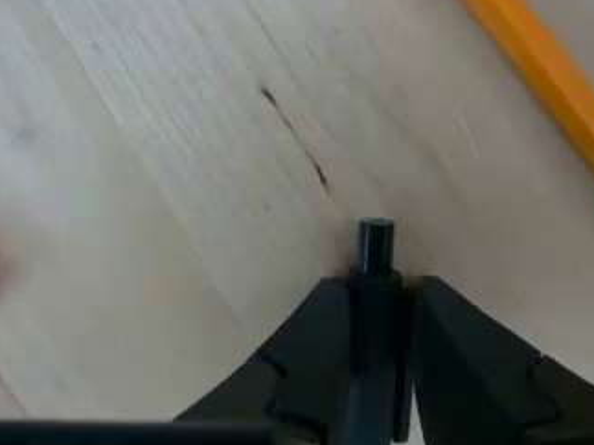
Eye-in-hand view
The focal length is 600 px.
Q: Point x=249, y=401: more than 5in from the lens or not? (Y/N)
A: N.
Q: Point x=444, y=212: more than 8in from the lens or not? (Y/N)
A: N.
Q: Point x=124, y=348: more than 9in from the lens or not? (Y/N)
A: N.
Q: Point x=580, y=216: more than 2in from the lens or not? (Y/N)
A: Y.
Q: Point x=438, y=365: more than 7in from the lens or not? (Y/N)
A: N.
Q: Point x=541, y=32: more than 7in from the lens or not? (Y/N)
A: N.
